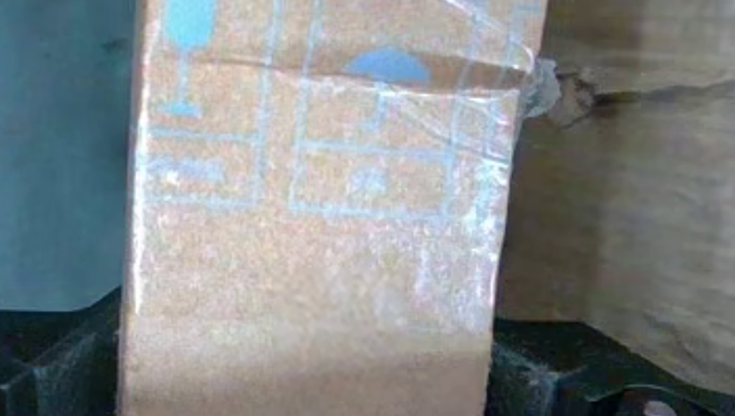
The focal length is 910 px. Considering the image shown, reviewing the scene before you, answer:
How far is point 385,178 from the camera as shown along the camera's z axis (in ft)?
0.409

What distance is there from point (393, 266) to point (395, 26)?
0.105 feet

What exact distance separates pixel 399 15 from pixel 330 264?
0.034 m

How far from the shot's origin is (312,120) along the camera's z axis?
12.1 centimetres

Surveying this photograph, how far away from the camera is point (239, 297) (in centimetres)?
12.2

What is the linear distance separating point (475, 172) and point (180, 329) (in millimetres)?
45

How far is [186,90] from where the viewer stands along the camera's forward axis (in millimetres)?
117

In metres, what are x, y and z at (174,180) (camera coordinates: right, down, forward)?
(-0.026, -0.004, 0.118)

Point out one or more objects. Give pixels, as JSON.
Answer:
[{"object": "clear tape", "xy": [427, 70]}]

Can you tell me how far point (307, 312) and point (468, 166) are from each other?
29mm

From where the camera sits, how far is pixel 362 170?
0.124 metres

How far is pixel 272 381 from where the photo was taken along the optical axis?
125 mm

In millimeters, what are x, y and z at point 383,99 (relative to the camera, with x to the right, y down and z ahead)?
(2, -14, 123)

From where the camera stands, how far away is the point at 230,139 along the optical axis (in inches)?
4.68

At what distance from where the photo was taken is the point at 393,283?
0.417 ft
